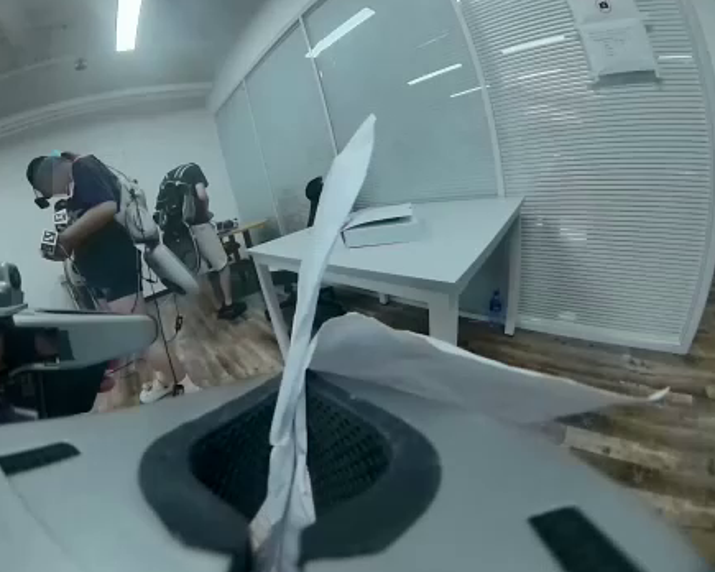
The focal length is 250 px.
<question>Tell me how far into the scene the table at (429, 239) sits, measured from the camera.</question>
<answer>Roughly 774 mm</answer>
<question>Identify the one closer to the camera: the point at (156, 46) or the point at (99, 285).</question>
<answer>The point at (99, 285)</answer>
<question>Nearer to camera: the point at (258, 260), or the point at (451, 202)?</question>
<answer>The point at (258, 260)</answer>
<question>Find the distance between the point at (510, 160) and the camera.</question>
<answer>Roughly 1109 mm</answer>
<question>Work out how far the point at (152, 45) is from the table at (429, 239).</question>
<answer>Roughly 3356 mm</answer>
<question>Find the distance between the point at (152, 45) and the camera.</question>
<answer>Roughly 1288 mm</answer>
